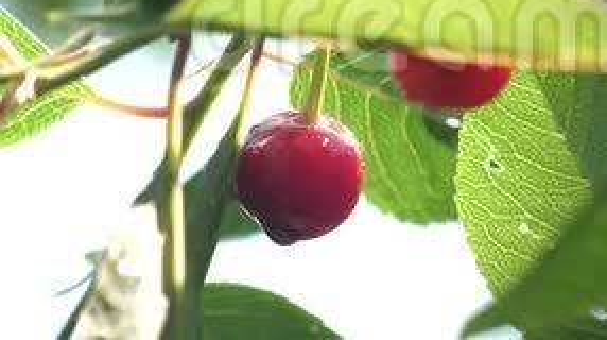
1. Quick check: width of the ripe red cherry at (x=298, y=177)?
1.8 cm
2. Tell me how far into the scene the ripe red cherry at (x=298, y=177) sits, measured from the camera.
45.9 cm
